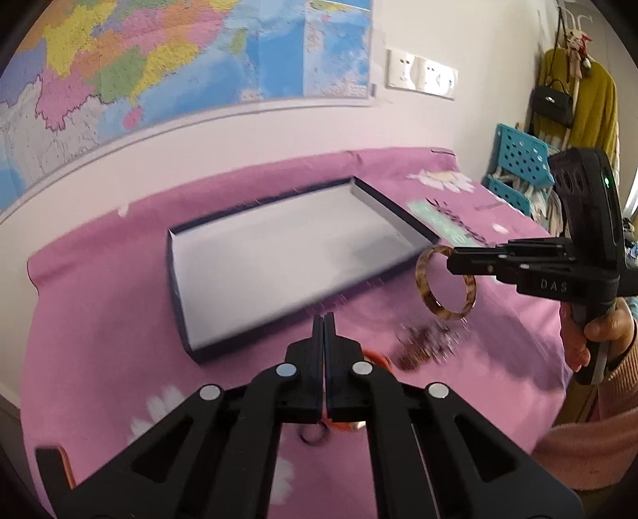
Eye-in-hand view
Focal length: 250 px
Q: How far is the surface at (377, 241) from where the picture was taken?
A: Looks like 31.6 centimetres.
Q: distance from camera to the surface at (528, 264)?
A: That's 12.2 centimetres.
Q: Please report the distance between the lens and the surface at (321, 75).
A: Around 33.4 centimetres.
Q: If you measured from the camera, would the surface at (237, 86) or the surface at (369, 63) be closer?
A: It looks like the surface at (237, 86) is nearer.
